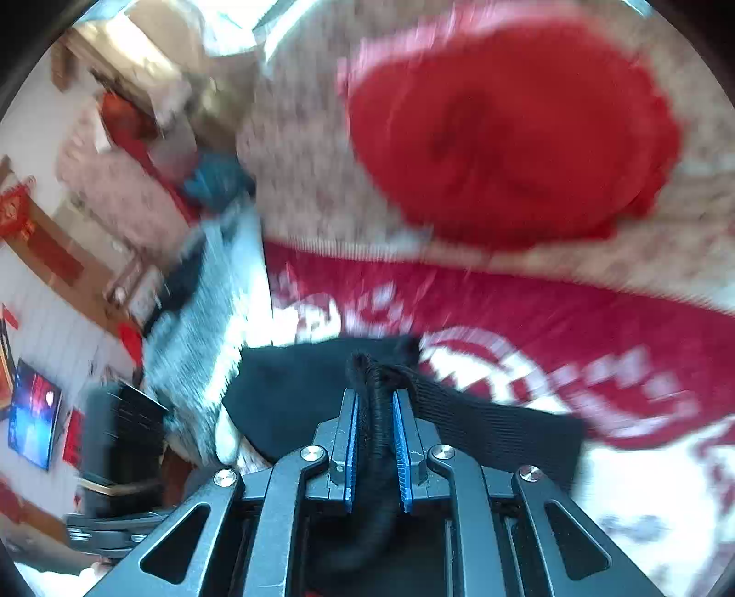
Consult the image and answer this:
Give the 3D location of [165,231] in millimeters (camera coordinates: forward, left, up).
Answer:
(1070, 999, 462)

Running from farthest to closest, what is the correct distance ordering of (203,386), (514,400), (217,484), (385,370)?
(203,386)
(514,400)
(385,370)
(217,484)

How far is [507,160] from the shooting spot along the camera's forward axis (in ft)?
0.738

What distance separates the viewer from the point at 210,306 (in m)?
0.468

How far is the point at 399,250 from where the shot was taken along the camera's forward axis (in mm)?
464

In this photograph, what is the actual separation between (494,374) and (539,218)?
18.7cm

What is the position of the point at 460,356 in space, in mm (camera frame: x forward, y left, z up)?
(235, -78, -26)

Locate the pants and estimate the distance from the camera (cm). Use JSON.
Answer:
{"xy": [322, 381], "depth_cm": 28.2}

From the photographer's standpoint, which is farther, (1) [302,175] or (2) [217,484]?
(1) [302,175]

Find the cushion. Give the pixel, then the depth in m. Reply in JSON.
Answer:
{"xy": [510, 133], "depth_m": 0.202}

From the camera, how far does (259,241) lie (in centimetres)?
55.1

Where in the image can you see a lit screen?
(35,413)

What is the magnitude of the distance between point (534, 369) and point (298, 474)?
0.190 metres

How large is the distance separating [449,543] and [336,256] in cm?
46.2

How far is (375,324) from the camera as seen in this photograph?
0.317 m

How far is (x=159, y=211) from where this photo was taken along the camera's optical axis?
96.9cm

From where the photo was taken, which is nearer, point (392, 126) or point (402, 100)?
point (402, 100)

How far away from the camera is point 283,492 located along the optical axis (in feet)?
0.204

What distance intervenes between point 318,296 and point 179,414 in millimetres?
330

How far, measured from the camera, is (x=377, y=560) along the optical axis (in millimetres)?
93
